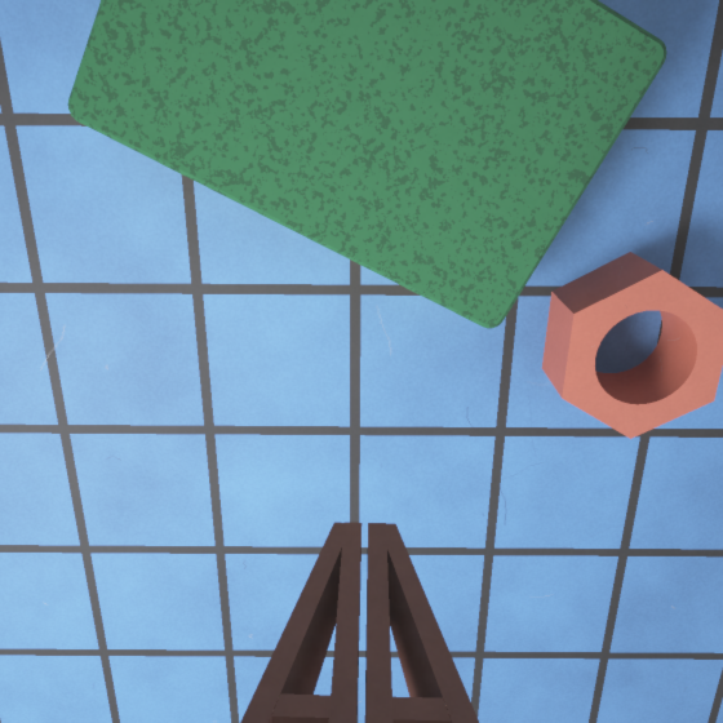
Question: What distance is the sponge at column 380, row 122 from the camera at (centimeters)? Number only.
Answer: 13.7

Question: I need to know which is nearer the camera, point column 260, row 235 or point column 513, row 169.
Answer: point column 513, row 169

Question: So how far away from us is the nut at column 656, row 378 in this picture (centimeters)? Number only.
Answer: 17.5

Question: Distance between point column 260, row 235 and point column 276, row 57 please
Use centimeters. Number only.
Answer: 5.0

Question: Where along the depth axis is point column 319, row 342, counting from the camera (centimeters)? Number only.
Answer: 18.3

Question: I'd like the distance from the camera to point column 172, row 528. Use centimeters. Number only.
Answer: 20.6

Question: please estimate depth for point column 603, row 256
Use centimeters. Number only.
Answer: 17.4

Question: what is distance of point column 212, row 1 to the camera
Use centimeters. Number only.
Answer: 12.9

